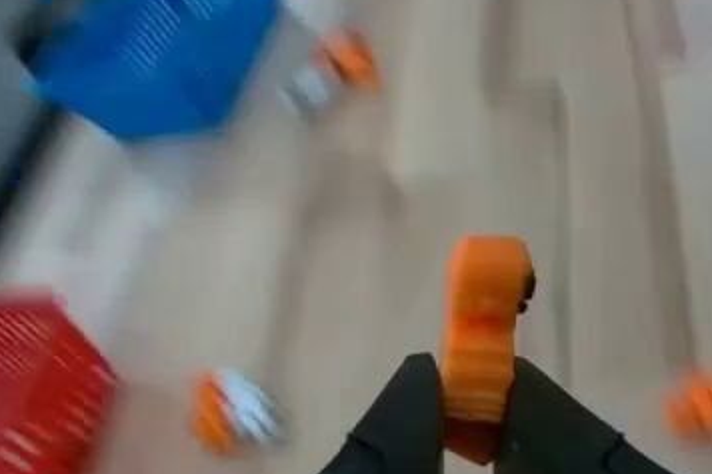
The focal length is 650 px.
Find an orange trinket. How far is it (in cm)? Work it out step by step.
Position in the image: (487, 309)
Opposite edges: (472, 460), (495, 237)
Span in pixels = sqrt((495 - 472)^2 + (460 - 237)^2) = 224 px
True span: about 3.2 cm
Depth = focal length * true span / span in pixels = 650 * 3.2 / 224 = 9.3 cm
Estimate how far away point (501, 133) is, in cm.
31.1
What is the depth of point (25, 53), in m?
0.518
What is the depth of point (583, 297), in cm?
24.9
